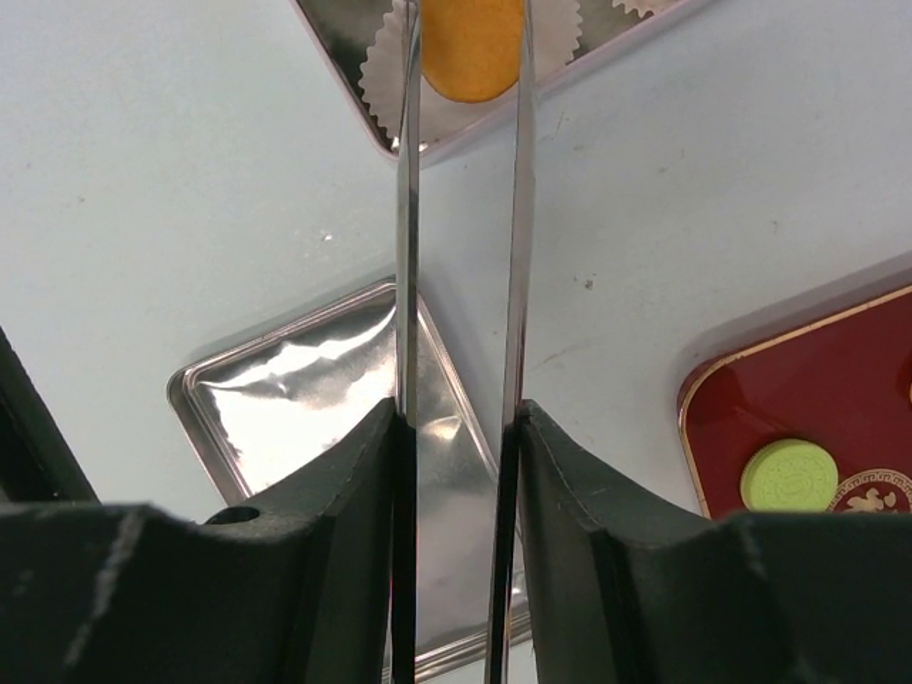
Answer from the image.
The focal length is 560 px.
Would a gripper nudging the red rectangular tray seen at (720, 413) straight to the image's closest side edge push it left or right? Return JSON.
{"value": "right"}
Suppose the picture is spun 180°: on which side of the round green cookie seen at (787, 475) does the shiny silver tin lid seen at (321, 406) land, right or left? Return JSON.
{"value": "right"}
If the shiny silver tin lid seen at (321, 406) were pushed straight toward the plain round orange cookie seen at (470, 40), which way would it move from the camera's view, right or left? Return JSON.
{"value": "right"}
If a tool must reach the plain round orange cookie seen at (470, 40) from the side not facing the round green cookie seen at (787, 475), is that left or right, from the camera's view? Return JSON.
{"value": "left"}
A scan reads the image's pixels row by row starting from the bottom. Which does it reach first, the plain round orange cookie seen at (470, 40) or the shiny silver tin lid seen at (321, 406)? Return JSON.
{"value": "the shiny silver tin lid"}
